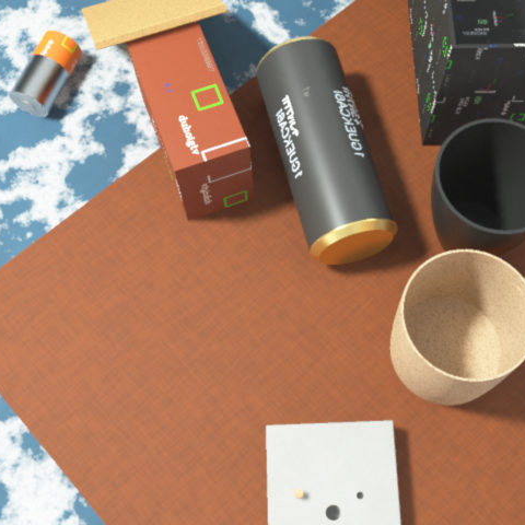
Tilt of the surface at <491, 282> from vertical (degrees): 1
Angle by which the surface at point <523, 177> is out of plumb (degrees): 10
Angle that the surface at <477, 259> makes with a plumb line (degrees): 0
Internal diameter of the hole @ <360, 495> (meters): 0.004
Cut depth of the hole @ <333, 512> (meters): 0.012
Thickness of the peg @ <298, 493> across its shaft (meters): 0.005
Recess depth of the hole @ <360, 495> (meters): 0.006
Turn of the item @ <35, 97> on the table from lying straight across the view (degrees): 69
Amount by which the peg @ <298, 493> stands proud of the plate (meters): 0.006
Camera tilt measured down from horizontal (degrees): 69
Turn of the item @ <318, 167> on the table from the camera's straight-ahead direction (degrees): 10
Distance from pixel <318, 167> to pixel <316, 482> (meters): 0.174
